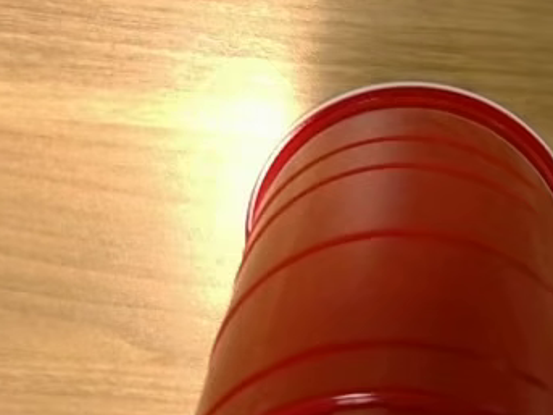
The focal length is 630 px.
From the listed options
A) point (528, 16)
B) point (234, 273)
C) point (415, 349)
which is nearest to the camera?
point (415, 349)

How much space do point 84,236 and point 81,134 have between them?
0.031 m

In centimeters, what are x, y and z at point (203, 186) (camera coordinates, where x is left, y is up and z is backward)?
(1.9, 0.5, -18.2)

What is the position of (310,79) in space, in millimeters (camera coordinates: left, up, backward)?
(-9, 32, -165)

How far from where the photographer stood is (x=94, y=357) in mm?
213

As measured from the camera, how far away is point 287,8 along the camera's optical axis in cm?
15.9

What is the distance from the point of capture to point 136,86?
6.90 inches

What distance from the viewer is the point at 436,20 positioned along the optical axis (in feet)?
0.500

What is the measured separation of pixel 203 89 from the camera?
0.172 m

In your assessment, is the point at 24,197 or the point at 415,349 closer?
the point at 415,349

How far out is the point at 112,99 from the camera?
17.8 centimetres

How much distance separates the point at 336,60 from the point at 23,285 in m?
0.120

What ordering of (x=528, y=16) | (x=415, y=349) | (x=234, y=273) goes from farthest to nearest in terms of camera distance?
1. (x=234, y=273)
2. (x=528, y=16)
3. (x=415, y=349)

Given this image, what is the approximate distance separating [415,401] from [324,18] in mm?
114

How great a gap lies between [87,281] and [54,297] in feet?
0.045

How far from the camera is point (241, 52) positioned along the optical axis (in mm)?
166

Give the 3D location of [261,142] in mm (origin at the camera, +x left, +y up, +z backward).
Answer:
(3, 17, -173)

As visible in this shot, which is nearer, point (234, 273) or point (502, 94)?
point (502, 94)

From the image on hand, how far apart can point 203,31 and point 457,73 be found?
0.210 ft

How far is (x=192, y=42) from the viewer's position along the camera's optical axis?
168 millimetres

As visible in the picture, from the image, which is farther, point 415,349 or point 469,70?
point 469,70

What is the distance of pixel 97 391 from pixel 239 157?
3.92 inches

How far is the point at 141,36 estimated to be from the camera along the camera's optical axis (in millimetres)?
170
